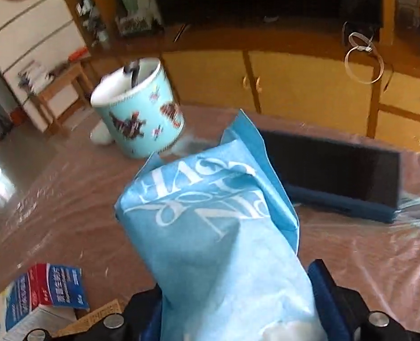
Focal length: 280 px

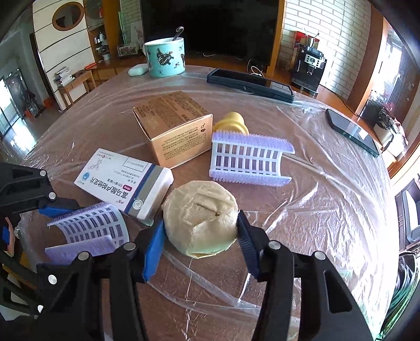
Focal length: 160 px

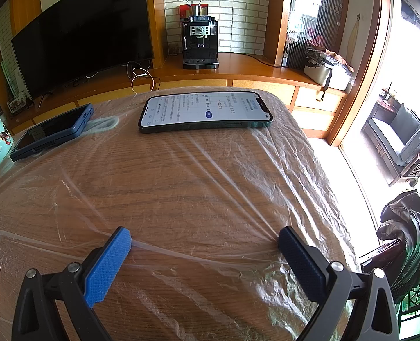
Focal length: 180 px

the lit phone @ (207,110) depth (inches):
7.3
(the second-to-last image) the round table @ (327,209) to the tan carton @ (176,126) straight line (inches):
6.6
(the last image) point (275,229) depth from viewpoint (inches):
4.4
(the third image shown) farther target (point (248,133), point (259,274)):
point (248,133)
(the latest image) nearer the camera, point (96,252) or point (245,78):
point (96,252)
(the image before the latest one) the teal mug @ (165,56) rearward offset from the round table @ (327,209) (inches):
4.7
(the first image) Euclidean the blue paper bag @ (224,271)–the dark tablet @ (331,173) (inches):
6.1
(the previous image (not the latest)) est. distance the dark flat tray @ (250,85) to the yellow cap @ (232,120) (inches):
5.7
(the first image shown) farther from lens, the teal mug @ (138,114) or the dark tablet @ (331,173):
teal mug
